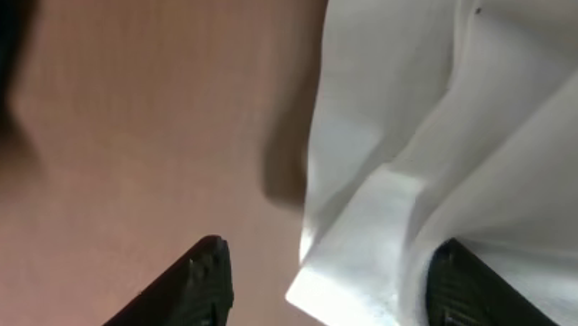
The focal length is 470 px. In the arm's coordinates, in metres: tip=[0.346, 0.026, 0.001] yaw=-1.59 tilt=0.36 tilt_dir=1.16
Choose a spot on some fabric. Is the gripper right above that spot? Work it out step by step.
Fabric: at (547, 125)
Spot straight below the gripper: (329, 246)
Gap right in the image ≈ 0.038 m
Gap up in the image ≈ 0.032 m
Image right, in the arm's axes = (cos(yaw), sin(yaw)) = (cos(-1.59), sin(-1.59)) = (-0.019, -1.000)
Image up, in the arm's axes = (-sin(yaw), cos(yaw)) = (1.000, -0.019)
Move = gap right × image right + gap up × image up = 0.038 × (-0.019, -1.000) + 0.032 × (1.000, -0.019) = (0.031, -0.039) m
Target = tip + move = (0.346, 0.026) + (0.031, -0.039) = (0.377, -0.013) m
Distance to move = √(0.031² + (-0.039)²) = 0.050 m
Lined up (within 0.02 m)? 0.050 ≥ 0.02, so no
